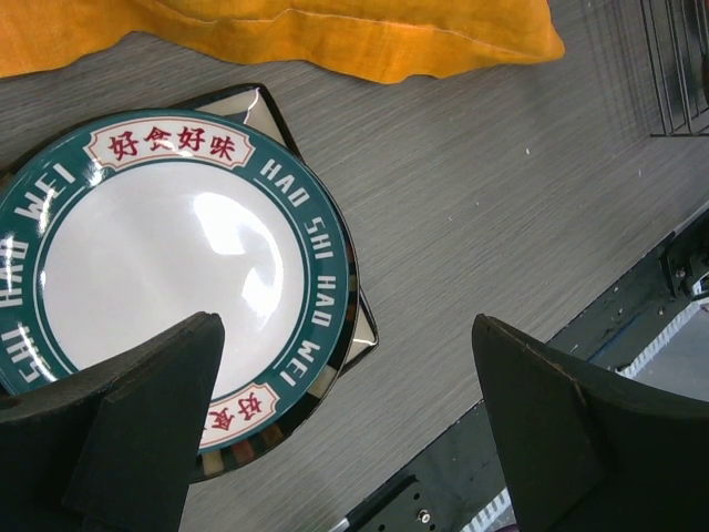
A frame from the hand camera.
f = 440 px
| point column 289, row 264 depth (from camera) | 290 mm |
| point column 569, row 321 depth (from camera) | 471 mm |
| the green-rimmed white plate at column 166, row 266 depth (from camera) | 261 mm |
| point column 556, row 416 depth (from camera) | 89 mm |
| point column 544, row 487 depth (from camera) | 95 mm |
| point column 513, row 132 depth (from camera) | 407 mm |
